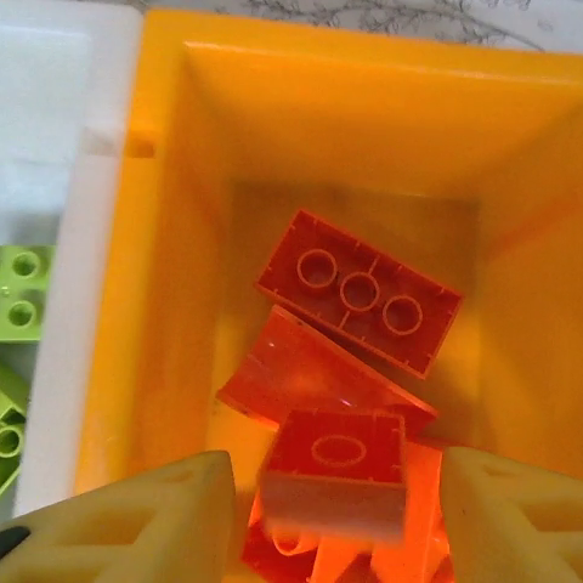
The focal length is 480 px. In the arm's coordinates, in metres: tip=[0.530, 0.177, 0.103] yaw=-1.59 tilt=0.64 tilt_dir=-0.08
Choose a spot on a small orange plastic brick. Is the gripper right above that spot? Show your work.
Small orange plastic brick: at (334, 468)
Going straight down, the gripper lands at: (334, 462)
Gap right in the image ≈ 0.000 m
Gap up in the image ≈ -0.002 m
Image right, in the arm's axes = (cos(yaw), sin(yaw)) = (cos(-1.59), sin(-1.59)) = (-0.019, -1.000)
Image up, in the arm's axes = (-sin(yaw), cos(yaw)) = (1.000, -0.019)
Move = gap right × image right + gap up × image up = 0.000 × (-0.019, -1.000) + (-0.002) × (1.000, -0.019) = (-0.002, 0.000) m
Goal = tip + move = (0.530, 0.177) + (-0.002, 0.000) = (0.528, 0.177) m
Length of the move = √((-0.002)² + 0.000²) = 0.002 m
Lined up (within 0.02 m)? 0.002 < 0.02, so yes
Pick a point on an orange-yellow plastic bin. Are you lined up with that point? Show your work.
Orange-yellow plastic bin: at (547, 243)
Going straight down, the gripper lands at: (334, 462)
Gap right in the image ≈ 0.061 m
Gap up in the image ≈ 0.054 m
Image right, in the arm's axes = (cos(yaw), sin(yaw)) = (cos(-1.59), sin(-1.59)) = (-0.019, -1.000)
Image up, in the arm's axes = (-sin(yaw), cos(yaw)) = (1.000, -0.019)
Move = gap right × image right + gap up × image up = 0.061 × (-0.019, -1.000) + 0.054 × (1.000, -0.019) = (0.053, -0.062) m
Goal = tip + move = (0.530, 0.177) + (0.053, -0.062) = (0.583, 0.115) m
Length of the move = √(0.053² + (-0.062)²) = 0.082 m
Lined up (within 0.02 m)? 0.082 ≥ 0.02, so no
